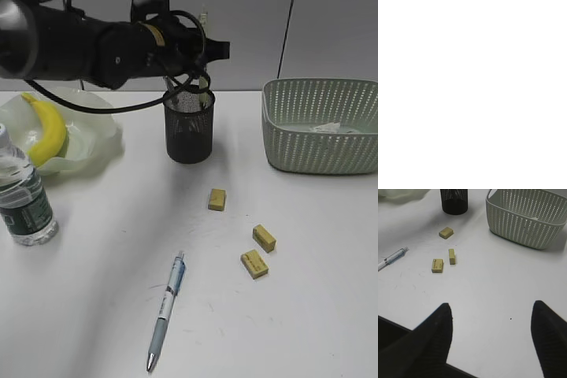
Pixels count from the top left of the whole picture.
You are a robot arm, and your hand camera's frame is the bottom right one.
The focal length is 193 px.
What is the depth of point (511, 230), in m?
0.48
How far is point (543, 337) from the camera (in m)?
0.10
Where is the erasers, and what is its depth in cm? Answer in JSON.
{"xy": [446, 232], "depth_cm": 49.4}
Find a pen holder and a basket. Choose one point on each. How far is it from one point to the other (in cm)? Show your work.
Pen holder: pixel (454, 201), depth ~ 54.0 cm
Basket: pixel (529, 212), depth ~ 57.9 cm
Gap across the image ~ 21.8 cm
Depth gap = 57.9 - 54.0 = 3.9 cm
Distance = sqrt(gap across the image**2 + depth gap**2) = sqrt(21.8**2 + 3.9**2) = 22.1 cm
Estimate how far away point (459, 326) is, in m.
0.35
